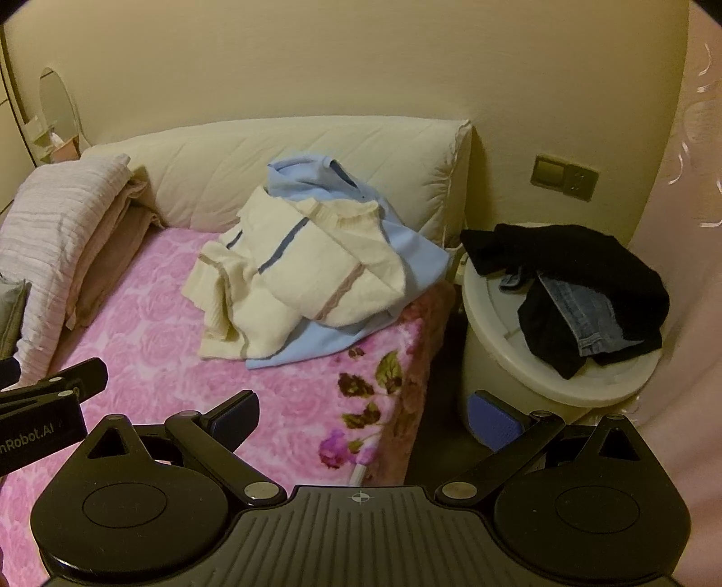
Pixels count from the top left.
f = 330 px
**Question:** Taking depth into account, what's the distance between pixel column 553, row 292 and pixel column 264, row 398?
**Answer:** about 528mm

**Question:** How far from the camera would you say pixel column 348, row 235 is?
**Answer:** about 610mm

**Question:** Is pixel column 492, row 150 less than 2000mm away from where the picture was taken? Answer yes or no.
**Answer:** yes

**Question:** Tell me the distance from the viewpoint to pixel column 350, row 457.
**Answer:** about 496mm

